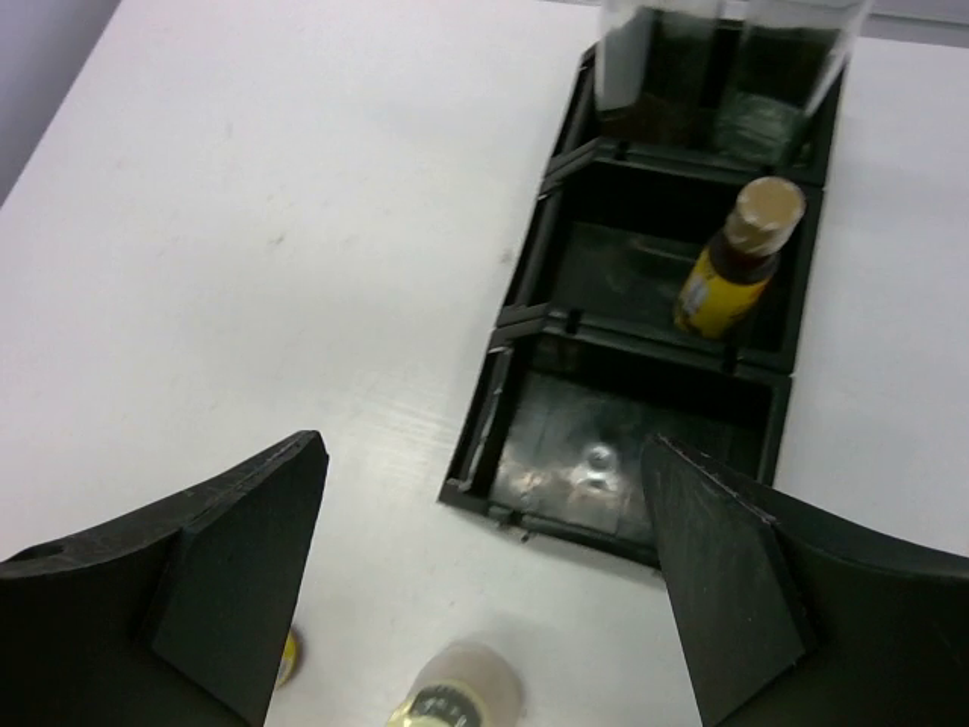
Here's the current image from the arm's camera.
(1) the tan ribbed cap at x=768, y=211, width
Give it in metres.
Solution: 0.028 metres
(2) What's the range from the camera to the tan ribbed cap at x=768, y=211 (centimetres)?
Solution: 27.1 centimetres
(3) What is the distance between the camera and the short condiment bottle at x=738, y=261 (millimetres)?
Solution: 300 millimetres
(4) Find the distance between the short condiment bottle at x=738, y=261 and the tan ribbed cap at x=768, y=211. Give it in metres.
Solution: 0.034 metres
